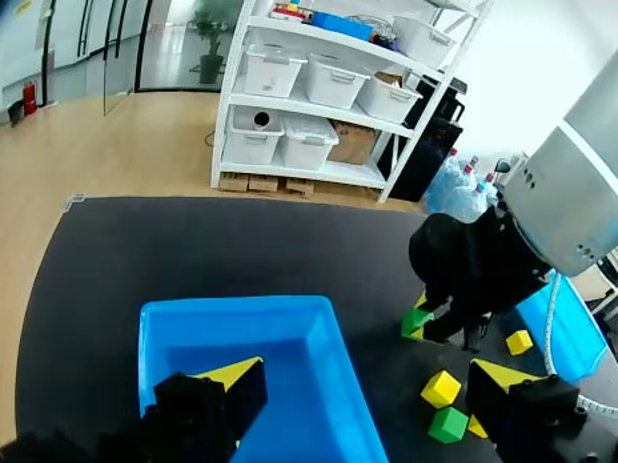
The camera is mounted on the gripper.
closest to cam between point (381, 308) and point (368, 394)?
Point (368, 394).

Give the 3D distance separating point (381, 308) and point (352, 297). I need it in cm.
4.2 centimetres.

between point (486, 322) and point (189, 224) which is further from camera
Point (189, 224).

Which one is closer to the lens, point (449, 188) or point (352, 297), in this image?
Point (352, 297).

Could you estimate how far point (261, 308) is from the camera? I need it in cm.
23.4 centimetres.

Taking depth into account, what's the distance between point (449, 188) and point (261, 308)? I need it in cm.
185.2 centimetres.

